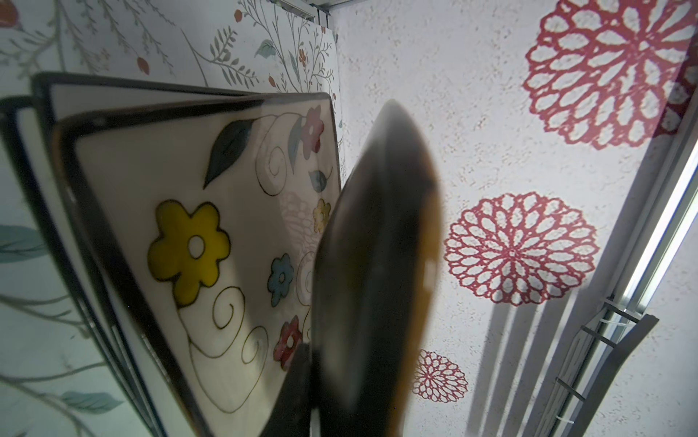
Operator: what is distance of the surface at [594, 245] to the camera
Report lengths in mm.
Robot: Depth: 366 mm.
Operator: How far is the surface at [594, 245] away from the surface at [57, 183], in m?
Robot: Straight line: 0.565 m.
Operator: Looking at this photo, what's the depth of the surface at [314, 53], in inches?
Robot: 11.4 in or so.
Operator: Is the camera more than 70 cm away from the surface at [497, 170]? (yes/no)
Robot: No
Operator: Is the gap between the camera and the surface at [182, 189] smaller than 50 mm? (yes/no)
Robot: No
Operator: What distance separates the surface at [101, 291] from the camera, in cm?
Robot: Depth: 8.7 cm.
